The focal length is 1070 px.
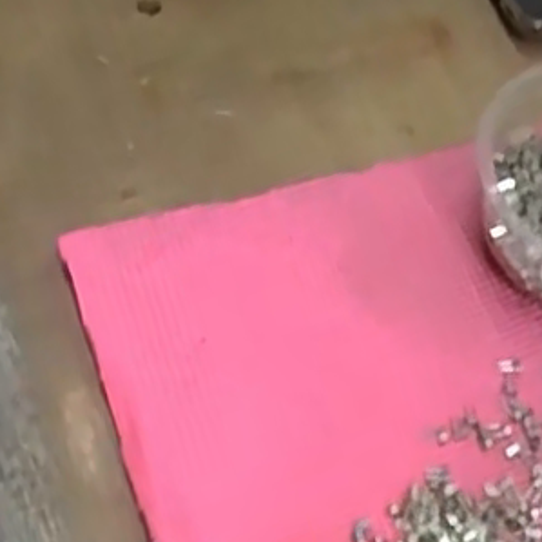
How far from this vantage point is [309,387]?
0.431 m

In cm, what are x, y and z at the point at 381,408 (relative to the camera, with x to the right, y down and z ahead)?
(4.4, 5.5, 43.1)

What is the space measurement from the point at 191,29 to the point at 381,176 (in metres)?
0.131

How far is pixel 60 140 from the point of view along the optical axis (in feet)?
1.613

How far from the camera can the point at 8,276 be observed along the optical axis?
1.493ft

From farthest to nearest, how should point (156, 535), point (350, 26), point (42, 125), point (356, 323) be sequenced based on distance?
point (350, 26) > point (42, 125) > point (356, 323) > point (156, 535)

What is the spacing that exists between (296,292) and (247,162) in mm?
90

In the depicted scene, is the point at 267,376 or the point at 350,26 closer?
the point at 267,376

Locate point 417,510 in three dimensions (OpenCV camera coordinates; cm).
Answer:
(5.6, 9.1, 41.2)

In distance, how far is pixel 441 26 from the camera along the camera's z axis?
0.561 meters

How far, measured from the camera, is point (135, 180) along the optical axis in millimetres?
491

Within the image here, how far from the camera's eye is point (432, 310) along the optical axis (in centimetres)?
45.6

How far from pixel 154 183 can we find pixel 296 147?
73mm

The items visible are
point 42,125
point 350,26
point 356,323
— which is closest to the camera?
point 356,323

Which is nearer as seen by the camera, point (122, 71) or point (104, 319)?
point (104, 319)

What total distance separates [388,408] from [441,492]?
0.125ft

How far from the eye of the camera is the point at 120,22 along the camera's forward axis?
0.529 metres

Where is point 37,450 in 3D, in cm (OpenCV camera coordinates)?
(-9.1, 7.0, 42.0)

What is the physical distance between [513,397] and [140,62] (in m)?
0.237

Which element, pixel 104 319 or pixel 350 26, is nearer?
pixel 104 319

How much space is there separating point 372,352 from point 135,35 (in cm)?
20.6

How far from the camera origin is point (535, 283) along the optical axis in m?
0.452

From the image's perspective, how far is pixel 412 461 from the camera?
423 millimetres
